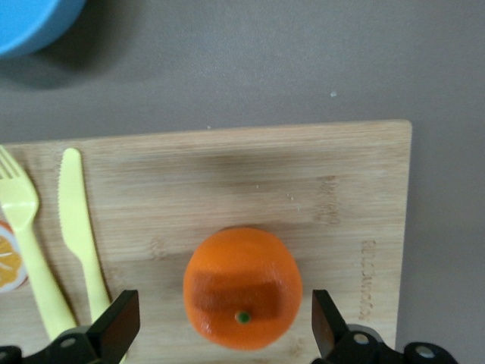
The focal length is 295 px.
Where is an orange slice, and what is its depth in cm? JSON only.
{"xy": [8, 265], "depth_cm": 21.3}
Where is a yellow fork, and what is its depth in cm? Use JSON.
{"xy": [26, 235], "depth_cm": 20.5}
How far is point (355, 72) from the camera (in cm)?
19.7
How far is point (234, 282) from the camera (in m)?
0.164
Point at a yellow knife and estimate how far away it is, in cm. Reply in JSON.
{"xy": [80, 227], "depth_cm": 20.8}
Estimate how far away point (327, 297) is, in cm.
13.8
